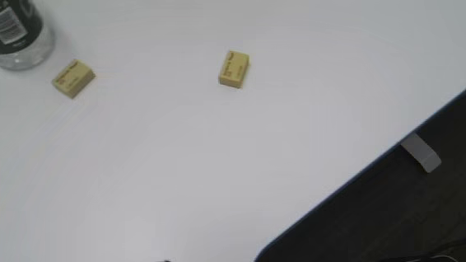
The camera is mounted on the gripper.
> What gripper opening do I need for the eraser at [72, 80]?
0.023 metres.
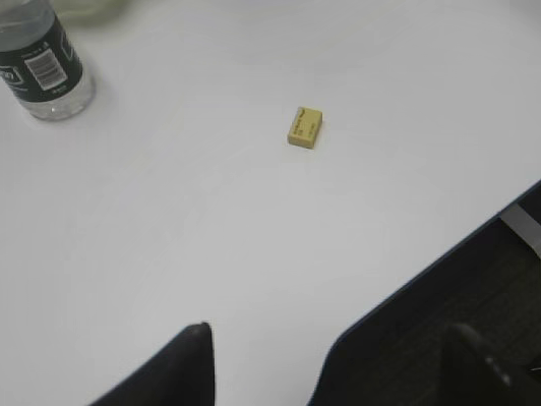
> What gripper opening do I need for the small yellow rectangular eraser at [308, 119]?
0.021 metres.
